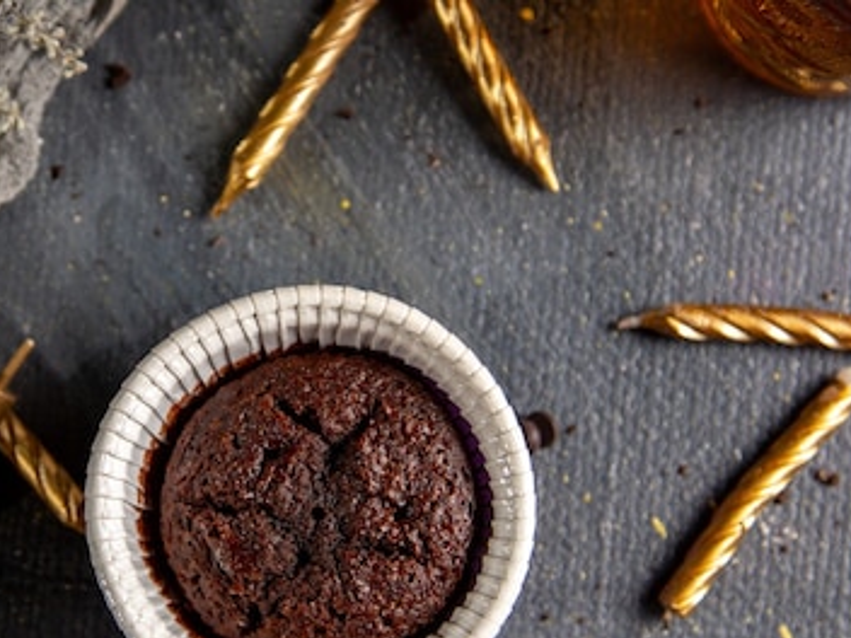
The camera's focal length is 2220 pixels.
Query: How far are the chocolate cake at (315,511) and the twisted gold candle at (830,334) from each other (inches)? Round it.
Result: 4 inches
